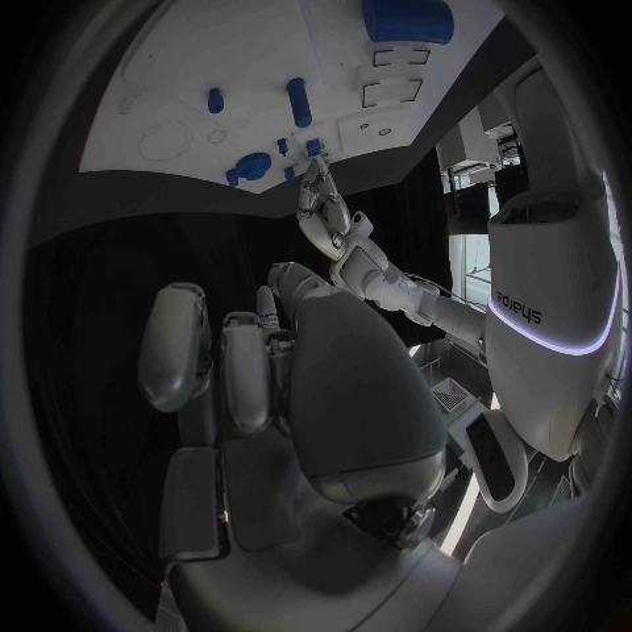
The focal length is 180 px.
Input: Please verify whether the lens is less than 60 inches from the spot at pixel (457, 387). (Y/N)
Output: N
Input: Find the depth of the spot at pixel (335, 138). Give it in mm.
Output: 239 millimeters
